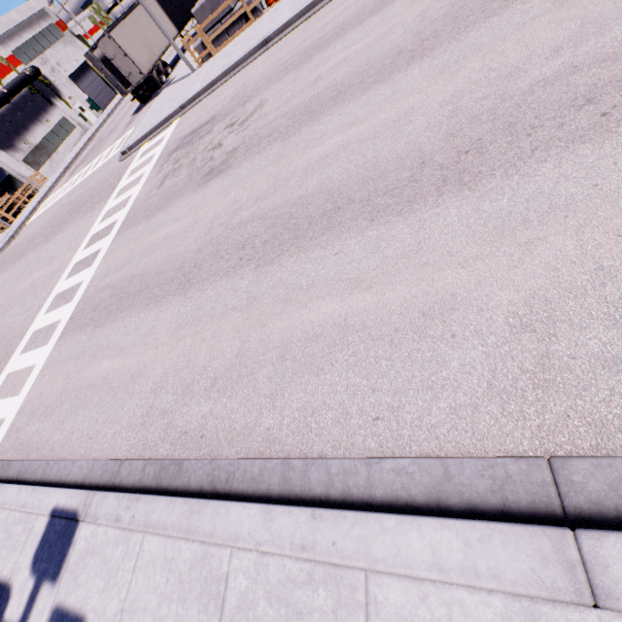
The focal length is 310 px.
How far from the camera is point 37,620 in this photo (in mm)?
3479

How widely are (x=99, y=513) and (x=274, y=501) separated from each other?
2.46 meters

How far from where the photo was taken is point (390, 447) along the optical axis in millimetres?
2717

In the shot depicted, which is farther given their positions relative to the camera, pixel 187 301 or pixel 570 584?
pixel 187 301

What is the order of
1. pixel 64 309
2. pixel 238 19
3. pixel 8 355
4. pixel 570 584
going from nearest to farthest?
pixel 570 584, pixel 64 309, pixel 8 355, pixel 238 19

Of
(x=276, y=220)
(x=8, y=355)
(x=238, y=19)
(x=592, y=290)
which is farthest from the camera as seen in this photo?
(x=238, y=19)

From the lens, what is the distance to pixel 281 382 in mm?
3695

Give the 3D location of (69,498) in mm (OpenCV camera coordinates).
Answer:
(-3282, 2543, 4227)

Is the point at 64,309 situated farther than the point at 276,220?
Yes

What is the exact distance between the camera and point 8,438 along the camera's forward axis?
6875 millimetres

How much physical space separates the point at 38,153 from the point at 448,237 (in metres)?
46.2

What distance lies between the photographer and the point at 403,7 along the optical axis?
24.0 ft

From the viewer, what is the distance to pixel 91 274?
9.62m

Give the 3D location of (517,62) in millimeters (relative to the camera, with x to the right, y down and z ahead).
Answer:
(2866, -3446, 4316)

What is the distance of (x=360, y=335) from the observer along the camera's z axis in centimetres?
345

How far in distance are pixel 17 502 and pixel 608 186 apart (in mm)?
8607

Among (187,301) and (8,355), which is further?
(8,355)

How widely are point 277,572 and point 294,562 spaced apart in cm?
18

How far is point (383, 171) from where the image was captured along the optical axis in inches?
184

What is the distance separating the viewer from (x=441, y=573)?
193cm

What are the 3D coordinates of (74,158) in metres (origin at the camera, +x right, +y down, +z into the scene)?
(-23.09, -14.84, 30.34)

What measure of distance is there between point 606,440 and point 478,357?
0.94m

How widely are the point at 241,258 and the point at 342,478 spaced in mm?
4007
